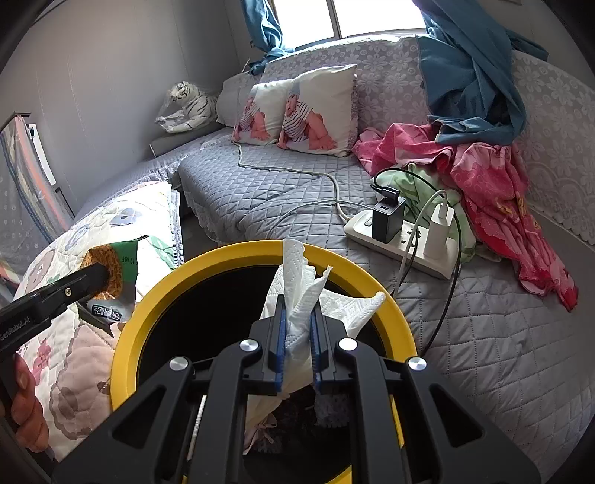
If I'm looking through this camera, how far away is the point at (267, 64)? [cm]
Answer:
The depth is 119.2 centimetres.
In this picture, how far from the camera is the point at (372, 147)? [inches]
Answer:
Maybe 24.9 inches.
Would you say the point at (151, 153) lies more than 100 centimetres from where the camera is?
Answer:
yes
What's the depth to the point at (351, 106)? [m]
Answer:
Roughly 0.708 metres from the viewpoint.
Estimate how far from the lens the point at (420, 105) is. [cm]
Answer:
Looks like 56.4 centimetres.
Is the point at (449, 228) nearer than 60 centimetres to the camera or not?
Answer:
yes
